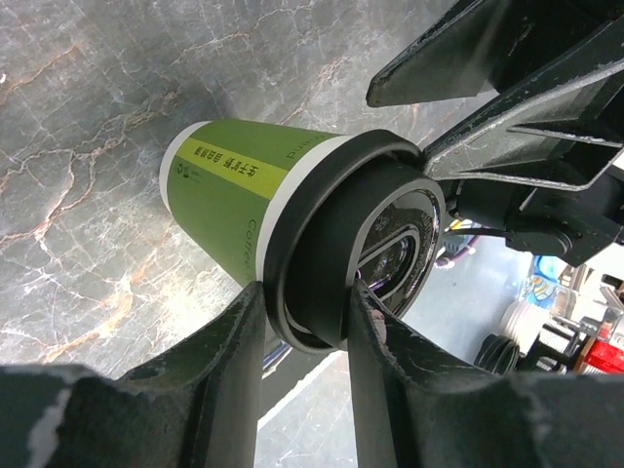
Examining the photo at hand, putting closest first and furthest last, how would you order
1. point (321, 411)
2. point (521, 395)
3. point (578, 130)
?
point (521, 395), point (578, 130), point (321, 411)

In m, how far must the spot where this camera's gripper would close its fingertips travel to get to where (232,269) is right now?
0.028

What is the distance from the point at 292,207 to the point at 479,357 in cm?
72.4

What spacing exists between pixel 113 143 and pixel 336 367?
0.298 meters

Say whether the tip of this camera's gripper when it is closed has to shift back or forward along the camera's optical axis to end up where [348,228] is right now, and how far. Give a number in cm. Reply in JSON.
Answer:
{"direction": "back", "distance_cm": 2.4}

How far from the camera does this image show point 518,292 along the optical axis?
801 mm

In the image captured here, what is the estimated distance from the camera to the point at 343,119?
0.292m

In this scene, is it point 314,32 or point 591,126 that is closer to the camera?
point 591,126

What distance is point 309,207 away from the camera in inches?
4.97

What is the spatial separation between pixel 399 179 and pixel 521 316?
0.745m

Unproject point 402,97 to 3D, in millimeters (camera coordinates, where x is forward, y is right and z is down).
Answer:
(195, 42, -63)

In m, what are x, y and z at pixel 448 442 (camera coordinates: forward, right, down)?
(0.043, 0.014, 0.021)

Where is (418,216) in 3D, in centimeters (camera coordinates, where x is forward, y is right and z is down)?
(15.2, 3.8, -0.6)

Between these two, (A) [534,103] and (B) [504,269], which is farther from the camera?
(B) [504,269]

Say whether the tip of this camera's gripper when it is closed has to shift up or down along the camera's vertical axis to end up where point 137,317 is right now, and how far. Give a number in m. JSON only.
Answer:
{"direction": "down", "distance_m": 0.027}

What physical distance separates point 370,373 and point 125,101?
0.558ft

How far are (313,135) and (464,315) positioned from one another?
552 mm

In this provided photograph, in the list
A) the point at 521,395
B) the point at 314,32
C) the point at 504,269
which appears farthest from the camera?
the point at 504,269

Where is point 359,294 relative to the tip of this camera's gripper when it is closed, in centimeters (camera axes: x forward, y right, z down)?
(-2.7, 1.6, -0.1)

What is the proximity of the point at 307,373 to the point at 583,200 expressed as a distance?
273 mm

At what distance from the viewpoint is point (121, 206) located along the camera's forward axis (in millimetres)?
203

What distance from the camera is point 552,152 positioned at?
0.587ft

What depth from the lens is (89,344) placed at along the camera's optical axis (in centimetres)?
21.7

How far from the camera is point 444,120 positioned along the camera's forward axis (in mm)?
387

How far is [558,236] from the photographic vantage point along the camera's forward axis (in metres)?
0.343

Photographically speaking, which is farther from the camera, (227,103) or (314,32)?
(314,32)

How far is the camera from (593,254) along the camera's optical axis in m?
0.345
